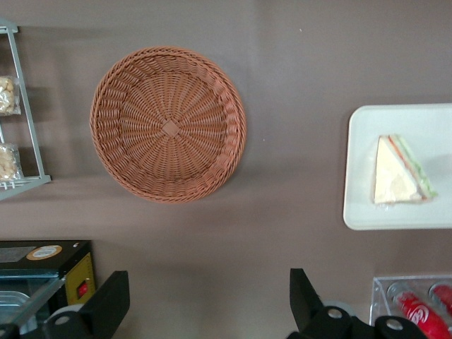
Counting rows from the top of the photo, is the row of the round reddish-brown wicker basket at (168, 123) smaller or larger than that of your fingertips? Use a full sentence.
The row number is smaller for the round reddish-brown wicker basket at (168, 123).

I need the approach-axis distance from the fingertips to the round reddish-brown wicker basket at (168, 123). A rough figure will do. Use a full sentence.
For the fingertips to be even with the round reddish-brown wicker basket at (168, 123), the arm must advance 0.41 meters.

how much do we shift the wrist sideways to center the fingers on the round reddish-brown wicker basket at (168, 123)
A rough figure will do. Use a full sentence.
The left-right offset of the round reddish-brown wicker basket at (168, 123) with respect to the end effector is 0.11 meters to the left.

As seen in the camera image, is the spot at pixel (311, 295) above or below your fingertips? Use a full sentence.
In the camera image, the spot at pixel (311, 295) is below the fingertips.

